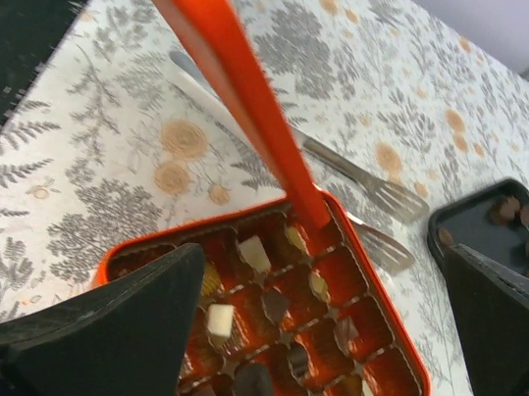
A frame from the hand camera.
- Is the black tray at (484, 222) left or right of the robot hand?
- right
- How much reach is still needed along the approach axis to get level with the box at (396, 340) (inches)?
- 1.8in more.
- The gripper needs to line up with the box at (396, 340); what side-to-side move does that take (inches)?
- 2.2in to the right, more or less.
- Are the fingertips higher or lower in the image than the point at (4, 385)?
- The fingertips are higher in the image.
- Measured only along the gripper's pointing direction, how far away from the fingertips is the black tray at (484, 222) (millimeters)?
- Something like 250mm.
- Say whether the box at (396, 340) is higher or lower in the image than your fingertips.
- In the image, the box at (396, 340) appears lower than the fingertips.
